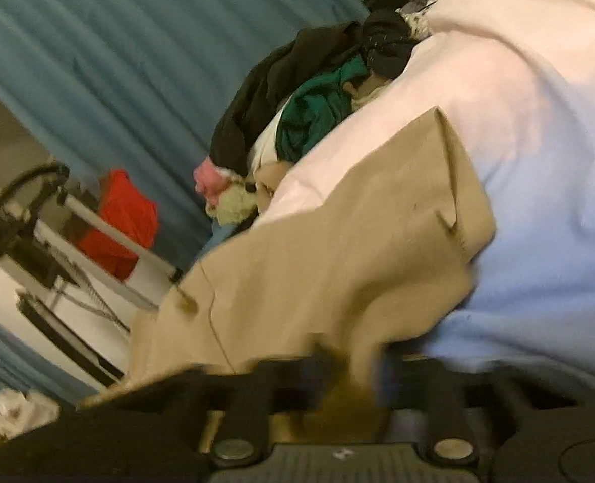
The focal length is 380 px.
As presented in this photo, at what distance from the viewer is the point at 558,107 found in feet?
0.372

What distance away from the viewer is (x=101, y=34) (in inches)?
38.25

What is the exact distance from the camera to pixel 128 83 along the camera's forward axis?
1.048 meters

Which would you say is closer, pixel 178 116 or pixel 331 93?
pixel 331 93

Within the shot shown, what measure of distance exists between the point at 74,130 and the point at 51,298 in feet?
2.506

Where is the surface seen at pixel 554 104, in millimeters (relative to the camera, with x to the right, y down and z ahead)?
(99, -56, 116)

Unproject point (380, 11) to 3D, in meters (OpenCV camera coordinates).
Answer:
(0.176, -0.541, 0.742)

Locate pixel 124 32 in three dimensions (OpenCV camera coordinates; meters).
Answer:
(-0.583, -0.674, 0.989)

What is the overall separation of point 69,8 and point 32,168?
0.588 metres

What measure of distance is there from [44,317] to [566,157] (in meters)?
1.100

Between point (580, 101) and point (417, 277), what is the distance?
3.71 inches

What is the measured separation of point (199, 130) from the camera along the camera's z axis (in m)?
1.163

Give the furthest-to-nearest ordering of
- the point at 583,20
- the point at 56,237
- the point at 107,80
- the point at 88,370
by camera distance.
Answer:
the point at 107,80
the point at 88,370
the point at 56,237
the point at 583,20

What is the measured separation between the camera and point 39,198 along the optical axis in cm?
74.6

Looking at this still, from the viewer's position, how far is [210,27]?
1036mm

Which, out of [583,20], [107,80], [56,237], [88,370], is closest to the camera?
[583,20]

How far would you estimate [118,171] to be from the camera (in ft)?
2.751

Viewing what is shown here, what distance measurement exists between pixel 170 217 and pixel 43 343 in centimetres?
98.2

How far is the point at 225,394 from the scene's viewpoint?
0.078 metres

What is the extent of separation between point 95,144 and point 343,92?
33.16 inches

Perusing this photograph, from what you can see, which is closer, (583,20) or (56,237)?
(583,20)

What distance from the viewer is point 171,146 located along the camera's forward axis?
3.823 ft

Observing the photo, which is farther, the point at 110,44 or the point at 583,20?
the point at 110,44
